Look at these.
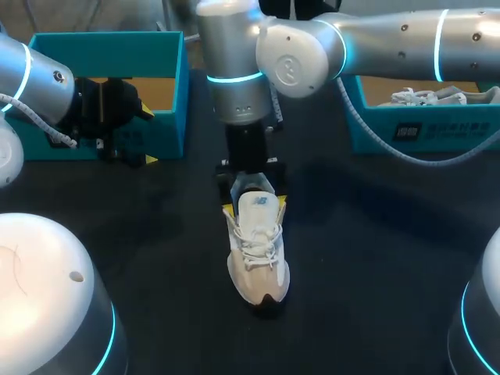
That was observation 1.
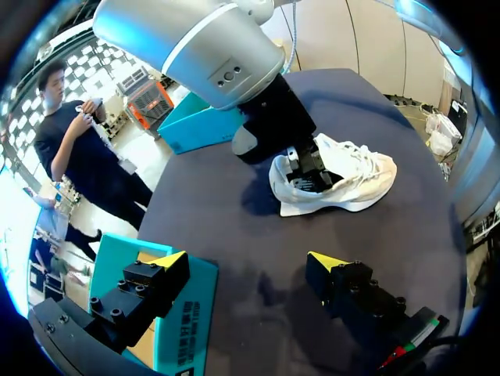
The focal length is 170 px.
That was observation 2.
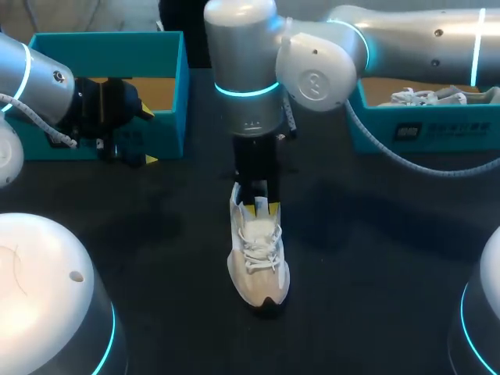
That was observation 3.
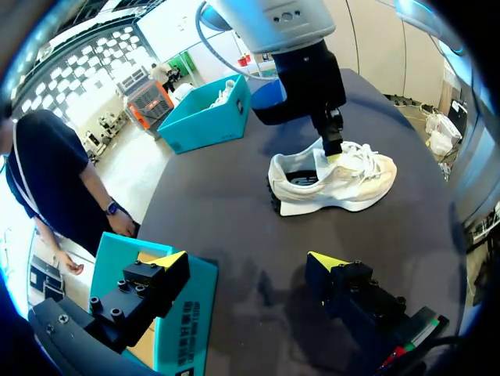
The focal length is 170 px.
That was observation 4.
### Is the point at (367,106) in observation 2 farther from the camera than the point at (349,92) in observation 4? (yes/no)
No.

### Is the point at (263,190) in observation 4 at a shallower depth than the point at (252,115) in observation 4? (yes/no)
Yes.

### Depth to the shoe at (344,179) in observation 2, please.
24.2 centimeters.

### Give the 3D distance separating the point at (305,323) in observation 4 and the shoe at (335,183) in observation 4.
24.9 centimeters.

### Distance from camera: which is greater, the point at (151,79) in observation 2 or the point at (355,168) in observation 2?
The point at (151,79) in observation 2.

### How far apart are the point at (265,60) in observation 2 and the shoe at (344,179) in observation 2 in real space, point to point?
21.9 centimeters.

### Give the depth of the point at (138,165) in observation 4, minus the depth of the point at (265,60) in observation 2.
256.8 centimeters.

